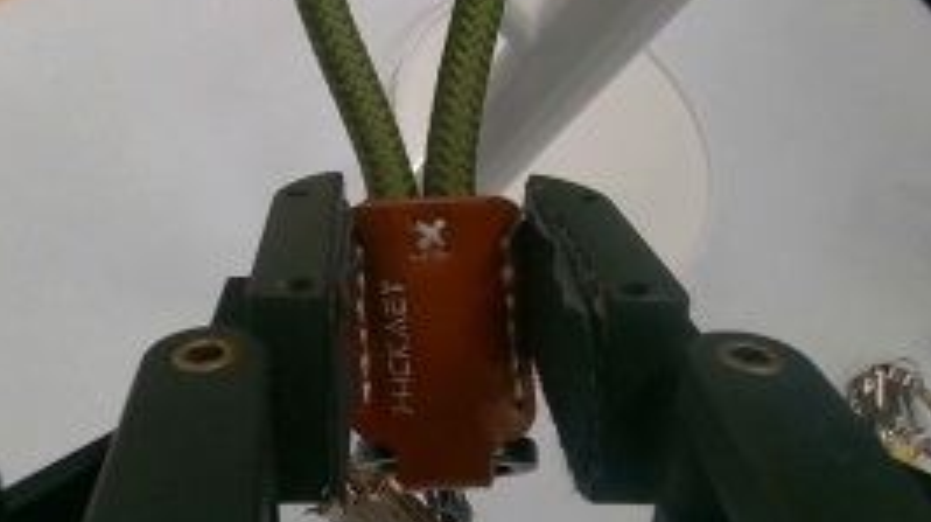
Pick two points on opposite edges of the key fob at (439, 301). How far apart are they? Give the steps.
Actual size ≈ 3.8 cm
Endpoints: (435, 197), (447, 488)
Size in the image = √((447 − 435)² + (488 − 197)²) = 291 px
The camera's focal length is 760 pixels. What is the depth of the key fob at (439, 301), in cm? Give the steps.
Depth = focal length × actual size / size in the image = 760 × 3.8 / 291 = 9.9 cm
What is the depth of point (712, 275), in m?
0.373
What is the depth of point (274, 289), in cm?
7.7
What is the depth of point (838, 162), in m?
0.430
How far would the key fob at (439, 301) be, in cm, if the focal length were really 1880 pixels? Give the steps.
Depth = focal length × actual size / size in the image = 1880 × 3.8 / 291 = 24.5 cm
